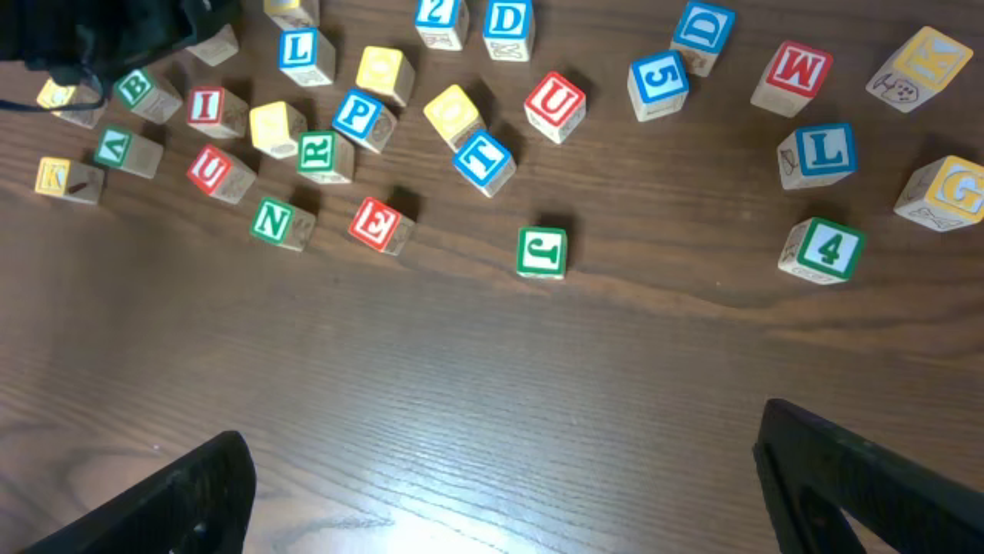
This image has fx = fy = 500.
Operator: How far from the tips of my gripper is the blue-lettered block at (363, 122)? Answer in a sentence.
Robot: The separation between the fingertips and the blue-lettered block at (363, 122) measures 30.8 centimeters.
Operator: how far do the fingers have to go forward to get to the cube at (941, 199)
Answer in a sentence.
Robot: The remaining forward travel before the fingers are even with the cube at (941, 199) is 20.1 centimeters.
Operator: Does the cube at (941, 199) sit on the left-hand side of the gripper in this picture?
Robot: No.
